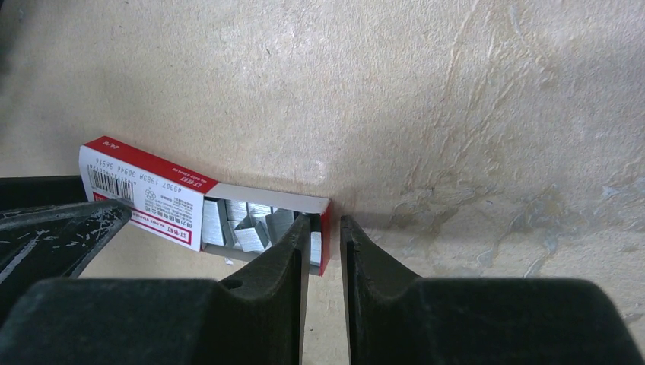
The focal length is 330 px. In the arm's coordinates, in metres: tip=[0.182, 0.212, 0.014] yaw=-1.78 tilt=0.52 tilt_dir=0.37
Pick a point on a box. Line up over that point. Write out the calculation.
Box: at (224, 220)
Where the gripper would land: (325, 221)
Gap right in the image ≈ -0.049 m
Gap up in the image ≈ -0.005 m
Image right, in the arm's axes = (cos(yaw), sin(yaw)) = (cos(-1.78), sin(-1.78)) = (-0.208, -0.978)
Image up, in the arm's axes = (-sin(yaw), cos(yaw)) = (0.978, -0.208)
Move = gap right × image right + gap up × image up = -0.049 × (-0.208, -0.978) + (-0.005) × (0.978, -0.208) = (0.005, 0.049) m
Target = tip + move = (0.182, 0.212) + (0.005, 0.049) = (0.187, 0.261) m
Distance to move = √(0.005² + 0.049²) = 0.049 m
Lined up already (within 0.02 m)? 0.049 ≥ 0.02, so no
